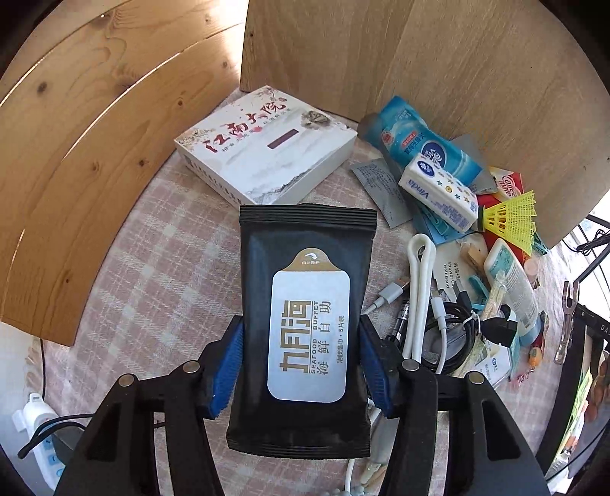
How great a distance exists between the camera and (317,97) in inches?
10.73

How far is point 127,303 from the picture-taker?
0.567 feet

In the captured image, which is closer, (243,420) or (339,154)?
(243,420)

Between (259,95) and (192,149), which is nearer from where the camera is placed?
(192,149)

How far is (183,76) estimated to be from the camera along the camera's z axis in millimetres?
175

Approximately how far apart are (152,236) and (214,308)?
3.84 inches

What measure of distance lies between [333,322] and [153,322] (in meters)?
0.162

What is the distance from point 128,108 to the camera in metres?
0.140

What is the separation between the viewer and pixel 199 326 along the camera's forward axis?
0.579 feet

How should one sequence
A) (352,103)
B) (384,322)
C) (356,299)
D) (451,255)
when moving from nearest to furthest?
(356,299)
(384,322)
(451,255)
(352,103)

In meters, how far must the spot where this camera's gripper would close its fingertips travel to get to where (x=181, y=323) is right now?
0.113

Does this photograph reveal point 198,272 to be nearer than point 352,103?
Yes

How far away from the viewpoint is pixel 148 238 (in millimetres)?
195

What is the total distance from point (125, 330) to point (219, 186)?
0.163m

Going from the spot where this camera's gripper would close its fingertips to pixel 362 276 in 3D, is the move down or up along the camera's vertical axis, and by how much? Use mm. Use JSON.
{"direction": "up", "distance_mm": 26}

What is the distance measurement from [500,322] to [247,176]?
0.709 feet

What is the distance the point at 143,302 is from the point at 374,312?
0.202 m

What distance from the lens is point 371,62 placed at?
205mm

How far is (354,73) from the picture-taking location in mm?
225

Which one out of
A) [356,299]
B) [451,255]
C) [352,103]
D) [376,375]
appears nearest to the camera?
[376,375]

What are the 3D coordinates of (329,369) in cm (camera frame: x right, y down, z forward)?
(1.2, 5.0, 9.9)

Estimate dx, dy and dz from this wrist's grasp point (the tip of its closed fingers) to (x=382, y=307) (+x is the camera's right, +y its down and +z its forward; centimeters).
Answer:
(6.5, 0.4, 4.8)

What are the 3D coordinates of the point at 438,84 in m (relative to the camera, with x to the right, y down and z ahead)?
(0.165, -0.211, 0.188)

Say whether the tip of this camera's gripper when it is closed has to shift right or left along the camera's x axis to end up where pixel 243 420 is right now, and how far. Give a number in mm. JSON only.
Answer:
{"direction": "left", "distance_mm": 27}

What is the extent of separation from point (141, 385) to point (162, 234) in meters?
0.172

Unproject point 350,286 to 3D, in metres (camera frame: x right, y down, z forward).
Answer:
(0.023, 0.013, 0.111)

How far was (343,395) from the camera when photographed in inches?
3.73
